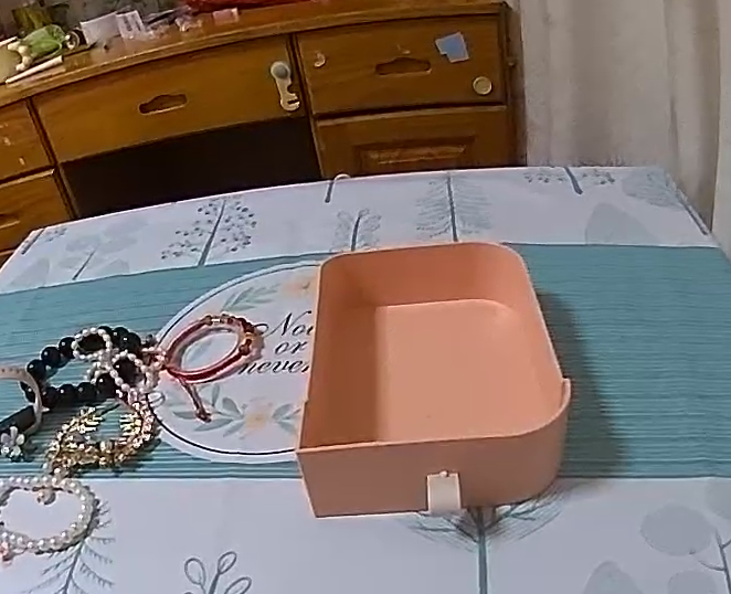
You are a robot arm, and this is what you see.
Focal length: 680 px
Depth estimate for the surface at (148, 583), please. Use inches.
12 in
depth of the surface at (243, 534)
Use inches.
13 in
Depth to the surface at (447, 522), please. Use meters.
0.31 m
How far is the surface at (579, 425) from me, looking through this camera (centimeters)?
36 cm
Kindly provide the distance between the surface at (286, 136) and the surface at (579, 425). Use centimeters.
94 cm
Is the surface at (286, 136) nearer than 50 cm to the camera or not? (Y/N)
N
